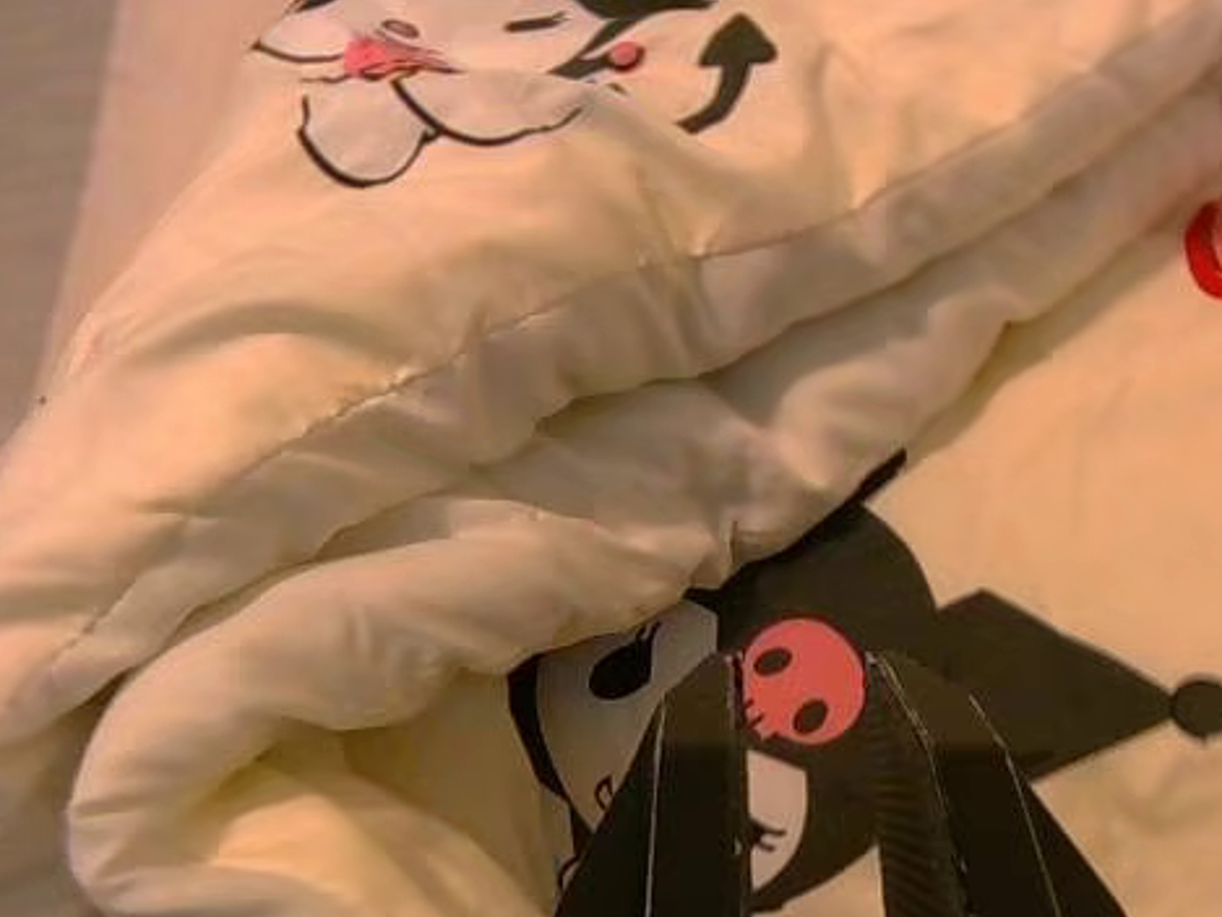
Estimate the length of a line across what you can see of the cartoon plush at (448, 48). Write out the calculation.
Physical span ≈ 13.3 cm
Opposite edges: (300, 73), (711, 6)
Span in the image = √((711 - 300)² + (73 - 6)²) = 416 px
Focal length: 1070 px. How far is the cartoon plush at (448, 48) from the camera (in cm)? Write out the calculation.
Depth = focal length · physical span / span in the image = 1070 · 13.3 / 416 = 34.2 cm
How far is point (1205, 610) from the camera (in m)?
0.316
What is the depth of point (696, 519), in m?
0.333
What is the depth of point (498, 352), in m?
0.270
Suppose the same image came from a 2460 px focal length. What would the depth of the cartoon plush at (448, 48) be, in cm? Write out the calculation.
Depth = focal length · physical span / span in the image = 2460 · 13.3 / 416 = 78.6 cm
